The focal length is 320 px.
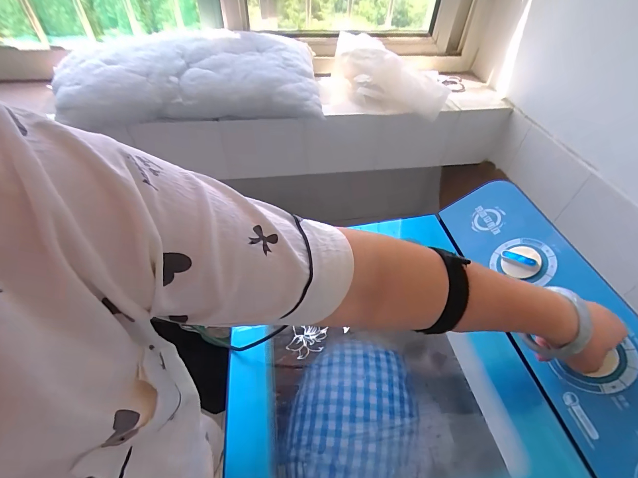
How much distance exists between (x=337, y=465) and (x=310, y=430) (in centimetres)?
5.9

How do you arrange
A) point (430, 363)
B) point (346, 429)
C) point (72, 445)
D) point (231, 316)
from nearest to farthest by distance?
point (72, 445), point (231, 316), point (346, 429), point (430, 363)

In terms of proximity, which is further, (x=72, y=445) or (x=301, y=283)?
(x=301, y=283)

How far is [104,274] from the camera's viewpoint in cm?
15.9

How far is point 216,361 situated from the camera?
3.171 feet

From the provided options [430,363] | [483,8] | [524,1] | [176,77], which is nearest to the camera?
[430,363]

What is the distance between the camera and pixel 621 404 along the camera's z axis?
344 mm

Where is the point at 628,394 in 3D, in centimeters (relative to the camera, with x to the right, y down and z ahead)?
(33.4, 16.8, 34.4)

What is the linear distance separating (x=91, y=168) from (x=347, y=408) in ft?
1.50

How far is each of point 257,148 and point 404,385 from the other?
601 millimetres

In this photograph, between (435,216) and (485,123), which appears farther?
(485,123)

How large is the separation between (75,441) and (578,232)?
2.779 feet

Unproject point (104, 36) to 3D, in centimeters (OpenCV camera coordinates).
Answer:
(-57.2, -54.0, 84.9)

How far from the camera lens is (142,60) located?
0.68m

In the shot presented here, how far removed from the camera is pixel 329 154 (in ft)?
2.69

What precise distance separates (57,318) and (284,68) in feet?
2.29

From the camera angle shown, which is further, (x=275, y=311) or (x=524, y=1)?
(x=524, y=1)

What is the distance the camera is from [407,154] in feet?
2.83

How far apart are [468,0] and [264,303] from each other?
980 millimetres

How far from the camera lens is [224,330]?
2.957 ft

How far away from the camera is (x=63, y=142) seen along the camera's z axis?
15.3cm

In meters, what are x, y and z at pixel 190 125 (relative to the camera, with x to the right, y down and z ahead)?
(-0.286, -0.253, 0.712)

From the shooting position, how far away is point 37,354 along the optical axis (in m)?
0.14
